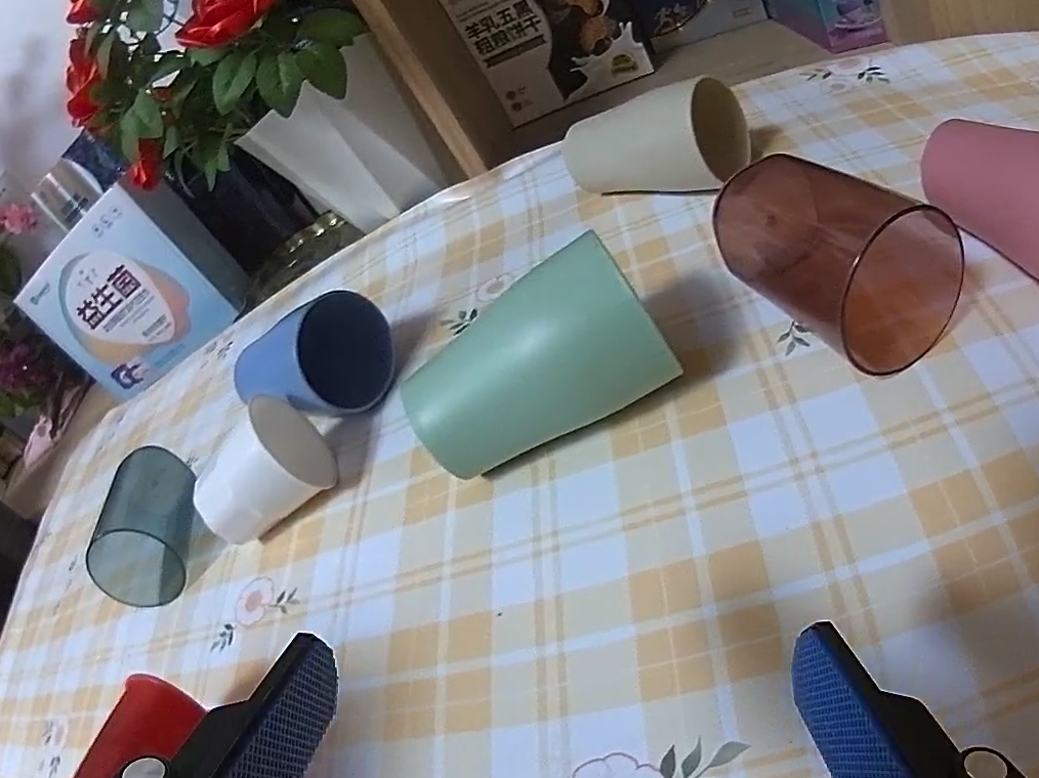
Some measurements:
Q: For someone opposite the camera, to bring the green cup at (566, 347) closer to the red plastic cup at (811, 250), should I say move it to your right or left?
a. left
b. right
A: a
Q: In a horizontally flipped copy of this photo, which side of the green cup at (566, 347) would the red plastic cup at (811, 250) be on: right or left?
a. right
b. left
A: b
